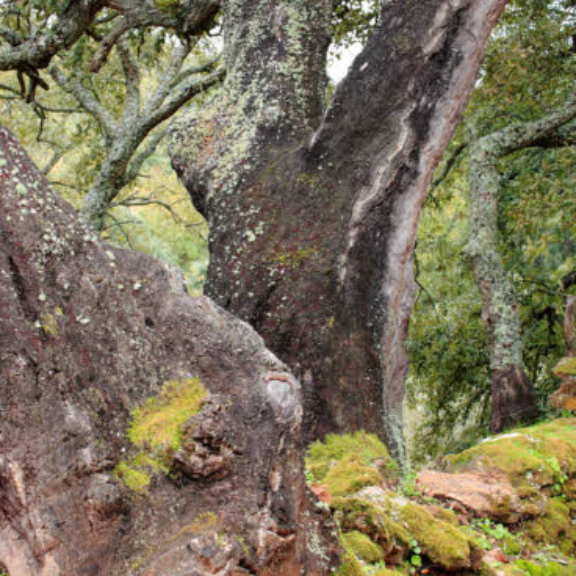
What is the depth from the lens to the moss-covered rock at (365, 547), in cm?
346.3
